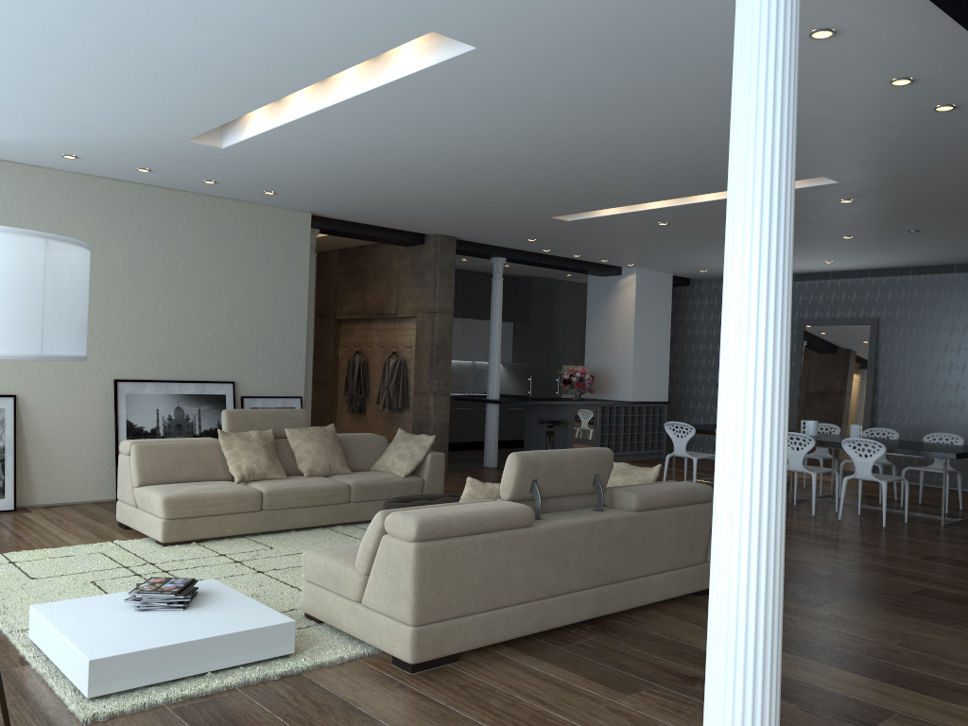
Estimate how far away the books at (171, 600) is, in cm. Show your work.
Edges: (136, 603), (196, 593)
True span ≈ 29.8 cm
Span in pixels = √((196 - 136)² + (603 - 593)²) = 61 px
Focal length ≈ 840 px
Depth = focal length · true span / span in pixels = 840 · 29.8 / 61 = 410.4 cm
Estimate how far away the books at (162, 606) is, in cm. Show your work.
Edges: (136, 606), (187, 605)
True span ≈ 25.2 cm
Span in pixels = √((187 - 136)² + (606 - 605)²) = 51 px
Depth = focal length · true span / span in pixels = 840 · 25.2 / 51 = 415.1 cm
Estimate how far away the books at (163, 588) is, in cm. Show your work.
Edges: (135, 586), (193, 586)
True span ≈ 28.2 cm
Span in pixels = 193 - 135 = 58 px
Depth = focal length · true span / span in pixels = 840 · 28.2 / 58 = 408.4 cm
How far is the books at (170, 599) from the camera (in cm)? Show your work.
Edges: (139, 602), (196, 592)
True span ≈ 28.5 cm
Span in pixels = √((196 - 139)² + (602 - 592)²) = 58 px
Depth = focal length · true span / span in pixels = 840 · 28.5 / 58 = 412.8 cm
